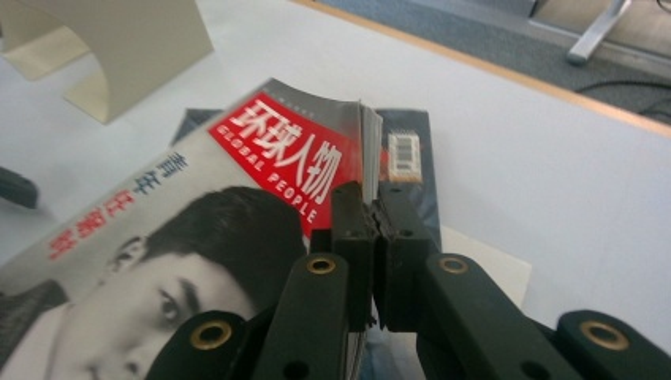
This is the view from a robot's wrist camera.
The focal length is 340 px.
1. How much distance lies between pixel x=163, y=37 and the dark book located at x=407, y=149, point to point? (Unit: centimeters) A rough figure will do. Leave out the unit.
25
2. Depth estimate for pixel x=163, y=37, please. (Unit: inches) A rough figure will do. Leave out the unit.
13
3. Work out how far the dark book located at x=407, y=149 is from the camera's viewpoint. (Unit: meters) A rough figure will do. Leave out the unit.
0.23
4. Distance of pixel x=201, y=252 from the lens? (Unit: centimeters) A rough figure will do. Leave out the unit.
20
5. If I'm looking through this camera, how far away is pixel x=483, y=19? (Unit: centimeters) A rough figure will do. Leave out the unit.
152
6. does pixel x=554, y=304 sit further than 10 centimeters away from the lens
Yes
